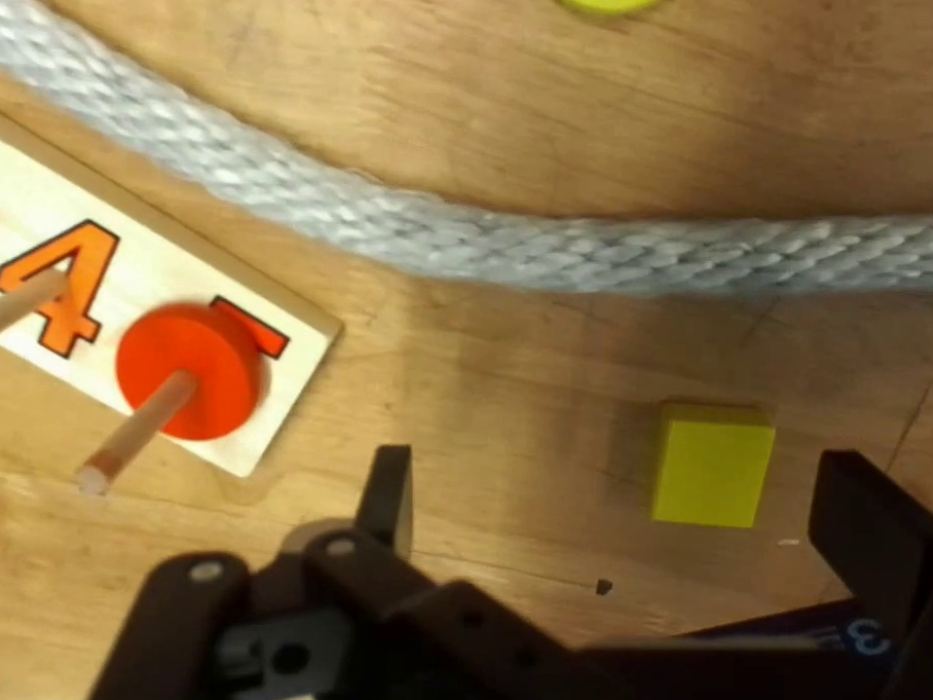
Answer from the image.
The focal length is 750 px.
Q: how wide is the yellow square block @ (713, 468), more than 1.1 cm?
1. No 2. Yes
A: 2
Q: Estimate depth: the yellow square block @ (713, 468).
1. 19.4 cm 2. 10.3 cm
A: 1
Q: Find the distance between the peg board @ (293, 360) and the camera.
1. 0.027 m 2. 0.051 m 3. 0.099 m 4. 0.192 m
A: 4
